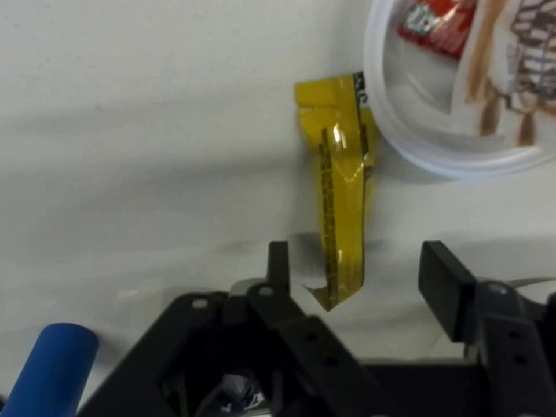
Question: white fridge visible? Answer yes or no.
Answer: no

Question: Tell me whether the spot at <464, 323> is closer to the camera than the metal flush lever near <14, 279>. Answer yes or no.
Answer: I can't answer that: there isn't a metal flush lever in the photo.

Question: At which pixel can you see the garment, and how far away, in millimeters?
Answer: I can't spot any garment.

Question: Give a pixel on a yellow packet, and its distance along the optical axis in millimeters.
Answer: <342, 190>, 156 mm

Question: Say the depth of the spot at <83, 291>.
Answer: The photo places the spot at <83, 291> at a depth of 204 mm.

